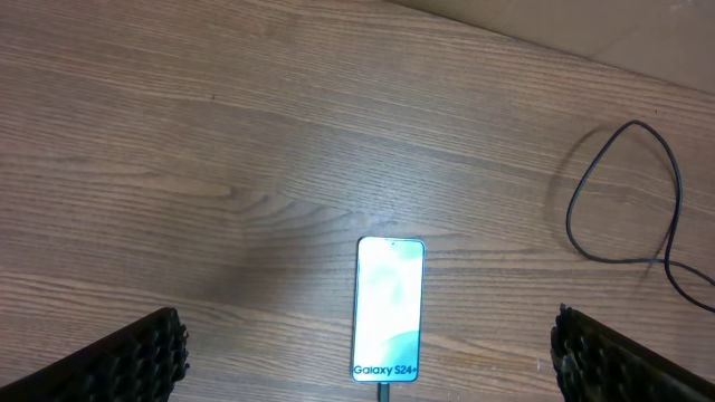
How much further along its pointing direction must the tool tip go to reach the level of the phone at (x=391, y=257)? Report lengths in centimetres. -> 26.5cm ahead.
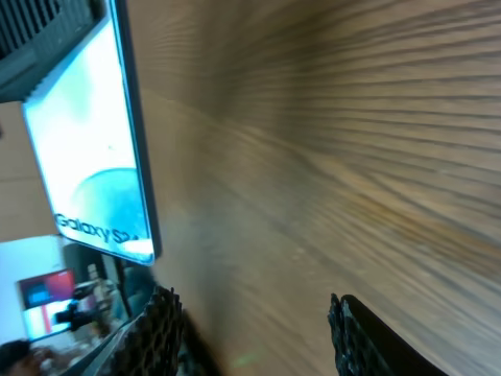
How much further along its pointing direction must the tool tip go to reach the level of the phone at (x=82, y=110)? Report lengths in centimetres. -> 8.2cm ahead.
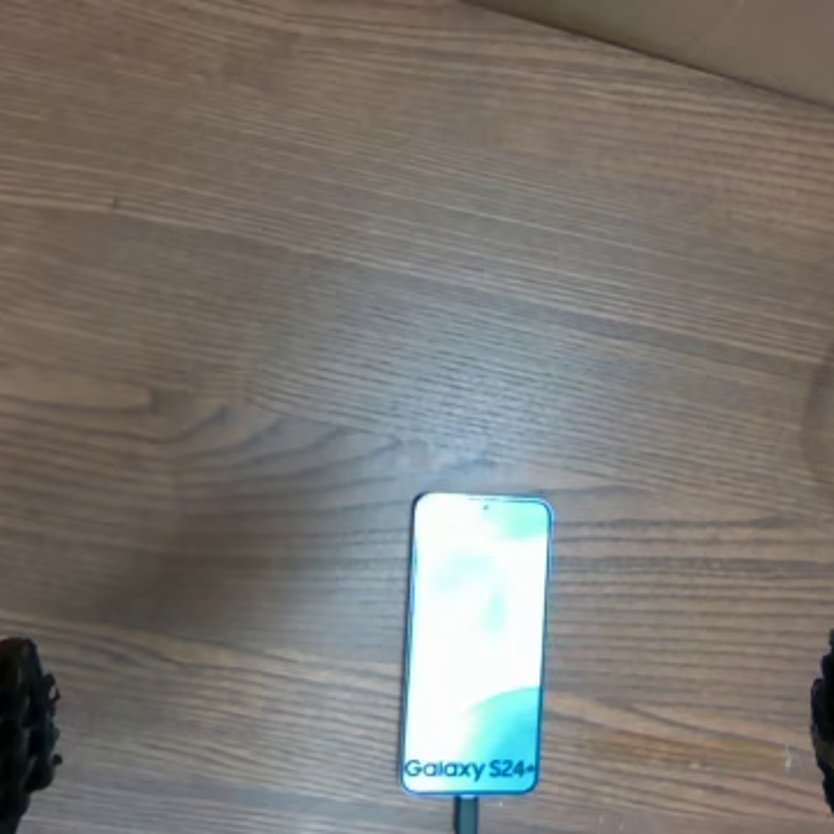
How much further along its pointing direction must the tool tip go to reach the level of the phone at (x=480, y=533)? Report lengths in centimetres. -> 26.4cm ahead.
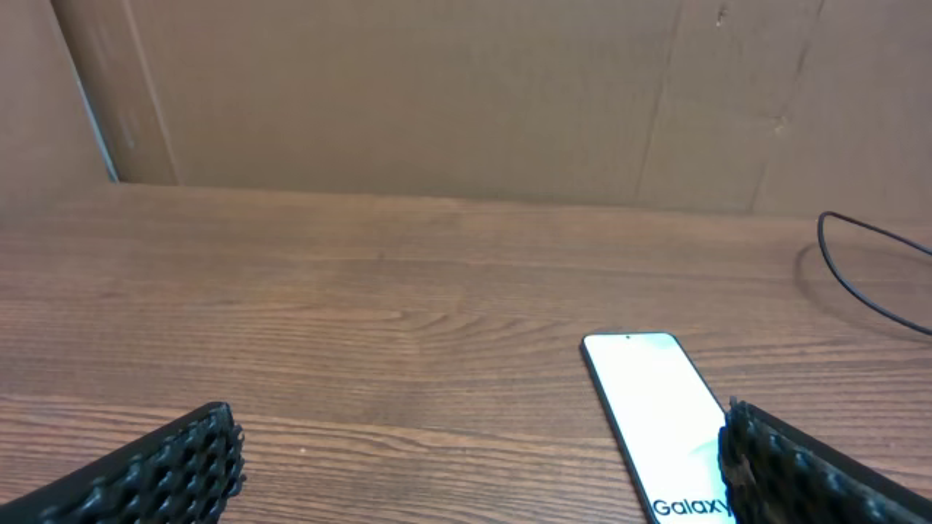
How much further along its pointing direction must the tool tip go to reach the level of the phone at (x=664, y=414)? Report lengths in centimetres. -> 15.9cm ahead.
